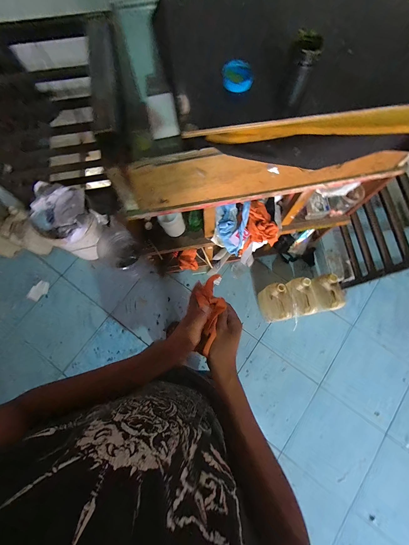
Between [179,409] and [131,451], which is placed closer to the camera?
[131,451]

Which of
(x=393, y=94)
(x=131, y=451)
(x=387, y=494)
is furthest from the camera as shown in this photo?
(x=387, y=494)

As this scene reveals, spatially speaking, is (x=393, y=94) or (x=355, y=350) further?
(x=355, y=350)

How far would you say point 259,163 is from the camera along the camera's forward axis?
625mm

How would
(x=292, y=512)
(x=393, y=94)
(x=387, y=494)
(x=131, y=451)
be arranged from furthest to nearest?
(x=387, y=494), (x=393, y=94), (x=292, y=512), (x=131, y=451)

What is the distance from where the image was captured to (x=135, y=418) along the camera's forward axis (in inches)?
11.27

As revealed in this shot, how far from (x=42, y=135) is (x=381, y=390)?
225.9 cm

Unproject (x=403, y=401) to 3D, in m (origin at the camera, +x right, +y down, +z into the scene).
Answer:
(1.065, 0.691, 1.263)

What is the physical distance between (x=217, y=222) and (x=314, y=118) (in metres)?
0.571

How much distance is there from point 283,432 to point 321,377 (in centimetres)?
35.6

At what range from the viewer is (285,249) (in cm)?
134.4

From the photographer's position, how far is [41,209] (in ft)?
3.861

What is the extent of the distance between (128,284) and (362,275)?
1.267 metres

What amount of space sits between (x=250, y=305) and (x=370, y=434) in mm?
896

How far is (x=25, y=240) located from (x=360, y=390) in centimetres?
200.3

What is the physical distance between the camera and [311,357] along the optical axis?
1304 millimetres

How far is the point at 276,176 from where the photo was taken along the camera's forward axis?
677mm

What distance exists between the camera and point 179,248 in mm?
1099

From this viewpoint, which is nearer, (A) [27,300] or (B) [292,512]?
(B) [292,512]

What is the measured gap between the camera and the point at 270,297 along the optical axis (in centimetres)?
118.5

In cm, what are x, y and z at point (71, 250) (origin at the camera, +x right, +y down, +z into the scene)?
(-69.4, -11.5, 122.7)

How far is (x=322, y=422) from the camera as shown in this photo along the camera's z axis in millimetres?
1249

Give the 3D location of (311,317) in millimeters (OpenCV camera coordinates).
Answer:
(606, 252, 1332)
